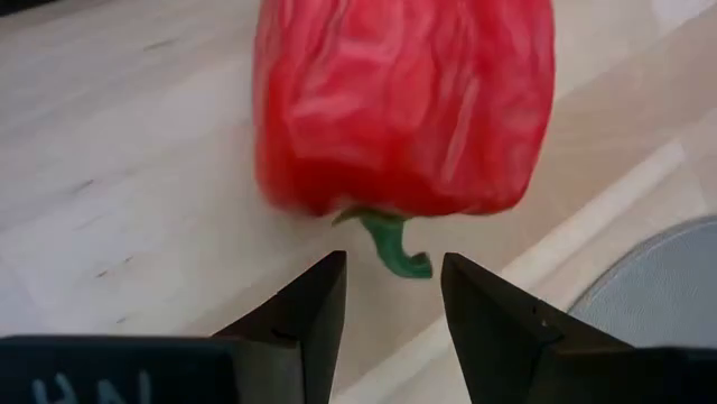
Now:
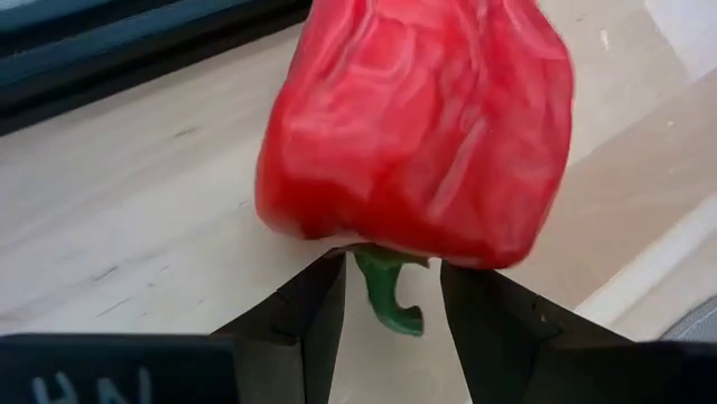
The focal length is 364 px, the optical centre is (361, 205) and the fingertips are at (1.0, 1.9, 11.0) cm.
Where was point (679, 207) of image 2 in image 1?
[639, 152]
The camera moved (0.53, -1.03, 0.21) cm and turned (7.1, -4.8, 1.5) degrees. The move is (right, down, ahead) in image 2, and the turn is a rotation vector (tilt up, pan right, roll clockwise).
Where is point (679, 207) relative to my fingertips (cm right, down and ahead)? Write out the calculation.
In image 1: (639, 152)
Lens distortion: small
Without the rotation = (639, 152) rotated by (-7.1, 4.8, -1.5) degrees = (686, 187)
Disparity in y = 187 − 207 = -20 px
Pixels from centre = 187 − 205 = -18 px
Depth = (focal length × move down − pixels from centre × move ahead) / disparity = (364 × (-1.03) − (-18) × 0.21) / (-20) = (-374.92 − (-3.78)) / (-20) = -371.14 / (-20) = 18.6 cm
Right of the camera ≈ 16.5 cm
Down from the camera ≈ 0.1 cm
Offset = (right, down, depth) − fingertips = (16.5, 0.1, 18.6) − (1.0, 1.9, 11.0) = (15.5, -1.8, 7.6) cm
Between the fingers? no
